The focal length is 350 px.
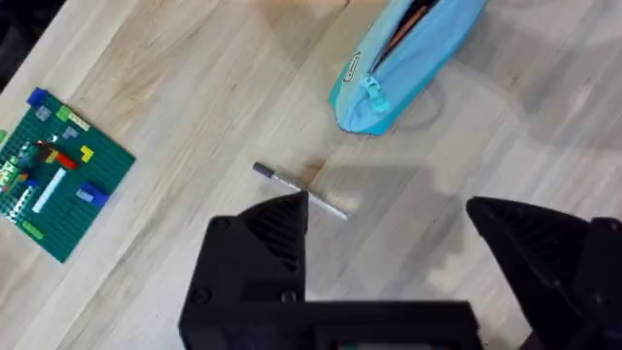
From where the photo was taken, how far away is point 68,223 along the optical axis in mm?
441

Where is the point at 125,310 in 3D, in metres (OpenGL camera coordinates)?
(-0.220, -0.159, -0.427)

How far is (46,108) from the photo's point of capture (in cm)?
45.5

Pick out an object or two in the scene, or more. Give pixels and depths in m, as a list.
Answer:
- pen (325, 205): 0.410 m
- green brick baseplate (109, 161): 0.442 m

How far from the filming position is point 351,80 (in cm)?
36.0

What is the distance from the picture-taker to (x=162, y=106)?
1.456ft

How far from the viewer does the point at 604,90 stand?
0.39 meters

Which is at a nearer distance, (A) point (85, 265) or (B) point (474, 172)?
(B) point (474, 172)

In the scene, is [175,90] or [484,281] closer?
[484,281]

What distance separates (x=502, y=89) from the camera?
404 millimetres

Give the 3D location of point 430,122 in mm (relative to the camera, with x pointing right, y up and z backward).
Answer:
(141, 64, -409)

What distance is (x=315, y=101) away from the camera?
42.4cm

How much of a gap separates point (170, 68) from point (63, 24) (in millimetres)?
166

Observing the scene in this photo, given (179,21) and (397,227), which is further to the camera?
(179,21)

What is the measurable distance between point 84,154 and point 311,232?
302 millimetres

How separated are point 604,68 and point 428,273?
11.90 inches

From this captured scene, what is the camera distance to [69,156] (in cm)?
44.6

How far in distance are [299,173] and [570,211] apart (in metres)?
0.30
